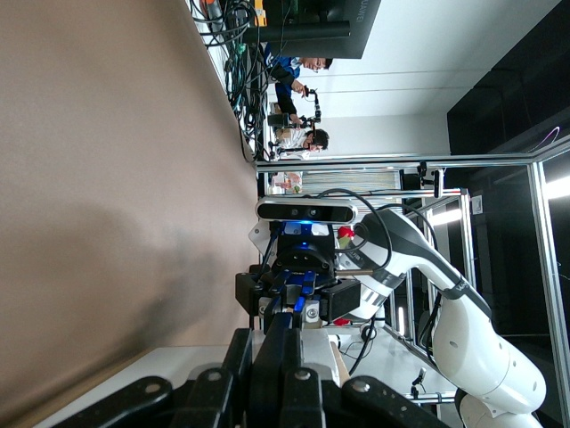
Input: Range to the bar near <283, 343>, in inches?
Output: Approximately 5.9 in
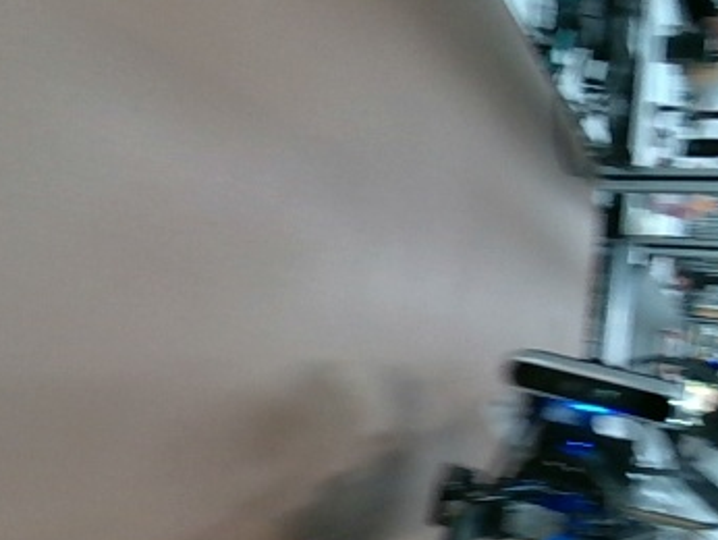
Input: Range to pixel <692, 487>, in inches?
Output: Approximately 21.5 in
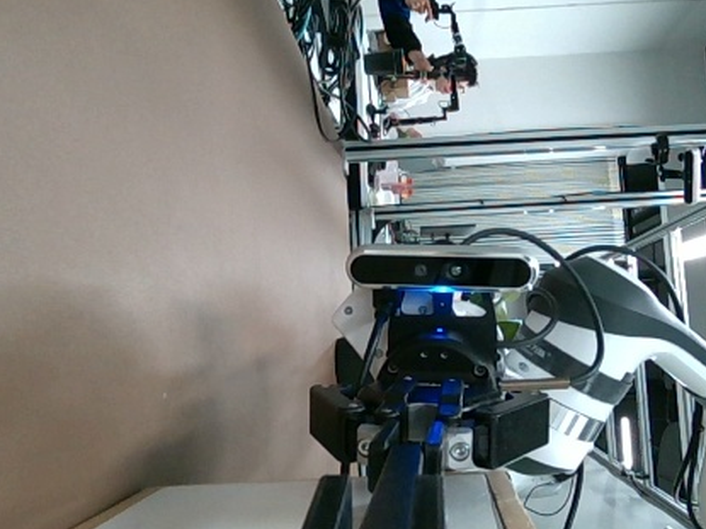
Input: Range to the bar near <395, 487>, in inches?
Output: Approximately 6.4 in
